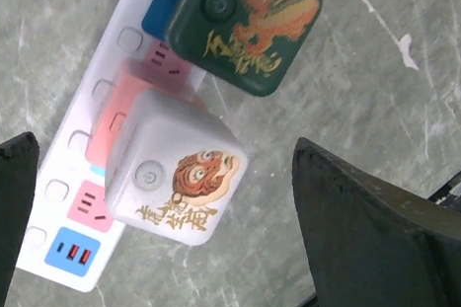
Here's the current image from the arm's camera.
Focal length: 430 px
What would you say the width of the blue outlet at (x=74, y=249) is? Use millimetres. No need to be exact.
34 mm, roughly.
